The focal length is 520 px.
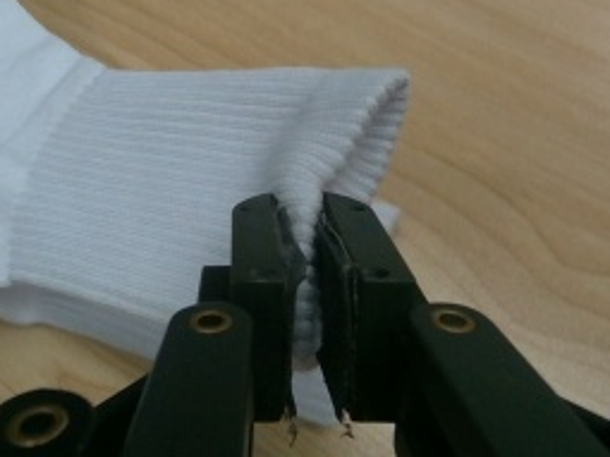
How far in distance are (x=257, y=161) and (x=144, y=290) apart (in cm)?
4.3

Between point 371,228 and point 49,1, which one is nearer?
point 371,228

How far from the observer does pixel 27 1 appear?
0.769 ft

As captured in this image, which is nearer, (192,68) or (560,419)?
(560,419)

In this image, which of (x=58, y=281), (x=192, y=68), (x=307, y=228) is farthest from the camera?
(x=192, y=68)

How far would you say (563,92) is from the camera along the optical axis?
198 millimetres

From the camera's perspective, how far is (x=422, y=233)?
6.87 inches

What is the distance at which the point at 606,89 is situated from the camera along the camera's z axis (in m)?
0.198

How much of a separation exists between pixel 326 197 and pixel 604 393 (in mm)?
105

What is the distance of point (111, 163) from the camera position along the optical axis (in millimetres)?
154

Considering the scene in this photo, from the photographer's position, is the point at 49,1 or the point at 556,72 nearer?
the point at 556,72

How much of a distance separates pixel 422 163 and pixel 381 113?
5.8 cm

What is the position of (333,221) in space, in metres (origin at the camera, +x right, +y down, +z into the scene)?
(0.005, -0.001, 0.093)

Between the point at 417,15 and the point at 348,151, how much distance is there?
12.8 cm

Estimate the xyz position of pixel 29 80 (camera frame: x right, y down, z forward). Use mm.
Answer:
(-101, -54, 179)

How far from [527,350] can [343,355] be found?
0.323 feet

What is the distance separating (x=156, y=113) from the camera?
0.158m

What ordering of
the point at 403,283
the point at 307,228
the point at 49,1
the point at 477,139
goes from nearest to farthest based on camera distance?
the point at 403,283 < the point at 307,228 < the point at 477,139 < the point at 49,1

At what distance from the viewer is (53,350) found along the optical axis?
161 mm

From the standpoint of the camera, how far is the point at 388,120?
13.4cm

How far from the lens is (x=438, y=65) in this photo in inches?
8.11

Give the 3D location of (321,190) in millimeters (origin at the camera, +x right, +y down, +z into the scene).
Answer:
(3, -8, 111)

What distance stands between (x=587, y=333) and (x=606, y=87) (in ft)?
0.310
